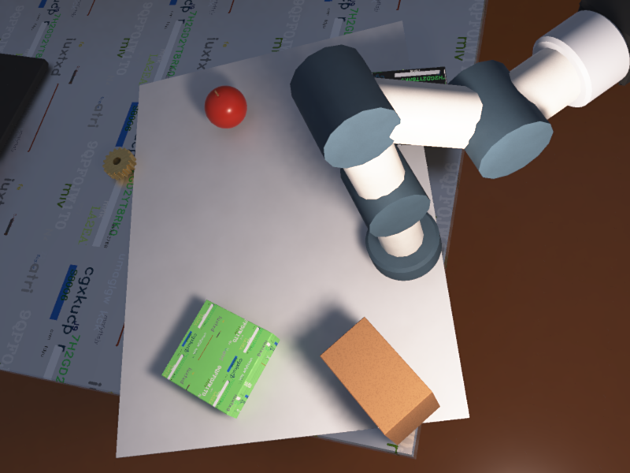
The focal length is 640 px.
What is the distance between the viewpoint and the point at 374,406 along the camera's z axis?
635 mm

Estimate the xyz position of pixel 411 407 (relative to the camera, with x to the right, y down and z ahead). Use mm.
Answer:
(94, 166, 625)

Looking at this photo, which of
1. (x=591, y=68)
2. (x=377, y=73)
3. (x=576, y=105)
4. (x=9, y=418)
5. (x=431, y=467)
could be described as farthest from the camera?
(x=9, y=418)

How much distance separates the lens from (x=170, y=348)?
817mm

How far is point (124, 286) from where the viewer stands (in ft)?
2.873

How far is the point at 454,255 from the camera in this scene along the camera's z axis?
1676 mm

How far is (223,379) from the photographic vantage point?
2.456ft

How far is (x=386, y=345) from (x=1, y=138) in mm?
747

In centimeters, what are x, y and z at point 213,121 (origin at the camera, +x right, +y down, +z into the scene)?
(-14.4, -16.2, 90.7)

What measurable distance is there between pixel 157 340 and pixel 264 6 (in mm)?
548

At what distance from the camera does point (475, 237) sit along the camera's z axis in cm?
168.0

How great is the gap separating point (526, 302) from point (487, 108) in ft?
3.815

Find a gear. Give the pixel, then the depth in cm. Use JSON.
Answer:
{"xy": [119, 163], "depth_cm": 94.5}

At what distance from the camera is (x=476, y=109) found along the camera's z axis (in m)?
0.513

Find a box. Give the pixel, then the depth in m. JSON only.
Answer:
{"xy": [380, 381], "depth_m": 0.643}

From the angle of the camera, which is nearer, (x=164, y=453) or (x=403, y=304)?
(x=403, y=304)

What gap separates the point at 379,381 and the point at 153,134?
539 millimetres

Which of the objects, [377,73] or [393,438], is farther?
[377,73]

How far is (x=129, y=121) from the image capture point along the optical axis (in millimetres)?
998
